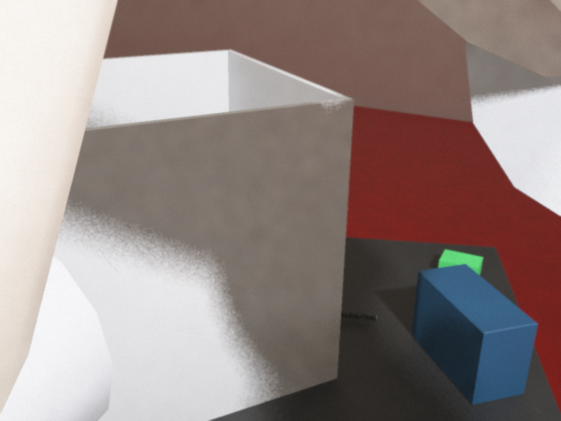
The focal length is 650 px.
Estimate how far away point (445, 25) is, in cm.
375.6
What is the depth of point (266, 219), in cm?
42.2
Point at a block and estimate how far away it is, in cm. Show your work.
Location: (472, 332)
Endpoints: (416, 290), (525, 381)
Apparent size = √((525 − 416)² + (381 − 290)²) = 142 px
Actual size ≈ 10.7 cm
Distance from the camera = focal length × actual size ÷ apparent size = 650 × 10.7 ÷ 142 = 49.0 cm
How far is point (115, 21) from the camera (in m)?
4.855
